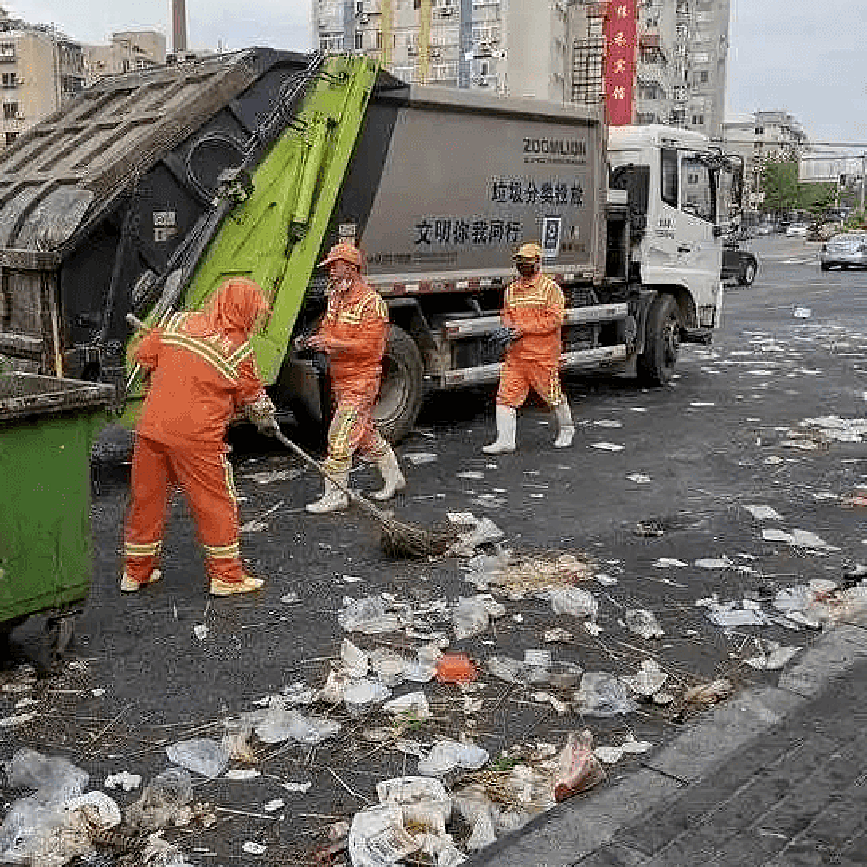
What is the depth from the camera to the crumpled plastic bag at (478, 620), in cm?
380.9
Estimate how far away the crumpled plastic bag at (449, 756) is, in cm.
282.0
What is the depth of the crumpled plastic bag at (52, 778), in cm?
272.1
